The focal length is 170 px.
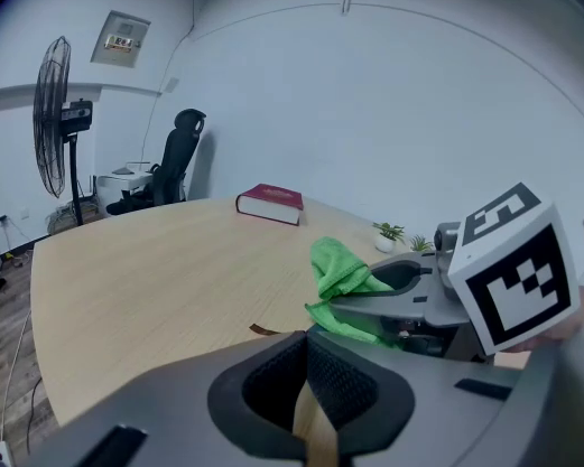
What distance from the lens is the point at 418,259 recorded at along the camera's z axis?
0.141 m

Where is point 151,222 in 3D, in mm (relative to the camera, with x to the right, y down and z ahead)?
(-283, -27, 293)

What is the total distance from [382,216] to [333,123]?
1.892 feet

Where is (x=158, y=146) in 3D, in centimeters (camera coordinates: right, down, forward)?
(-140.3, -93.6, 145.4)

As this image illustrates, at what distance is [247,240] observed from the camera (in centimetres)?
32.1

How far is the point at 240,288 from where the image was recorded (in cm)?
20.2

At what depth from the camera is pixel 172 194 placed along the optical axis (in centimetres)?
111.8

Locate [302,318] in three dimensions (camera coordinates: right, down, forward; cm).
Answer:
(1.1, 9.7, 17.9)

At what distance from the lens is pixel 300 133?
3.051ft

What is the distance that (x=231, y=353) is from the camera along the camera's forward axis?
69 mm

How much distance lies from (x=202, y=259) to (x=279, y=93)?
114.5cm

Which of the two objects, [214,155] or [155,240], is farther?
[214,155]

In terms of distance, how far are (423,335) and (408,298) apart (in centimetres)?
3.1

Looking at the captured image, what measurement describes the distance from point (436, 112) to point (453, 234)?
3.208ft

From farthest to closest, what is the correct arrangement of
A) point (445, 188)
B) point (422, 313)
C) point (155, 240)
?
point (445, 188) → point (155, 240) → point (422, 313)

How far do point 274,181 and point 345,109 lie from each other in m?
0.603

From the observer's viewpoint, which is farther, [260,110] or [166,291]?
[260,110]

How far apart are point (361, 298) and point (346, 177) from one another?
85.9 centimetres

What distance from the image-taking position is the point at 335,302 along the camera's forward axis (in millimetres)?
153

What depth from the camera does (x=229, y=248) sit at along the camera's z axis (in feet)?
0.924

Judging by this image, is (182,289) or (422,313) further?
(182,289)

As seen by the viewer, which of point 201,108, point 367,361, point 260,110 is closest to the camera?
point 367,361

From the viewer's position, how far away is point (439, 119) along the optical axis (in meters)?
0.582
